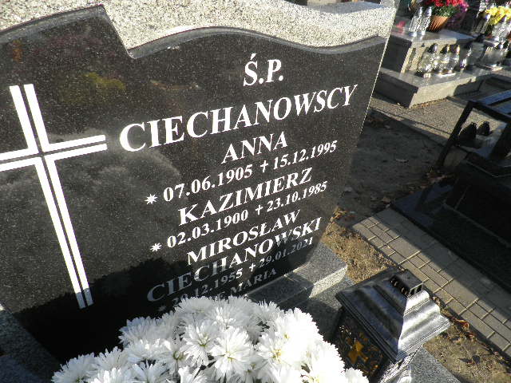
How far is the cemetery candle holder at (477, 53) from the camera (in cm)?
419.6
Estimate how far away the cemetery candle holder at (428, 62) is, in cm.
372.5
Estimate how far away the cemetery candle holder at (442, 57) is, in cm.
385.4
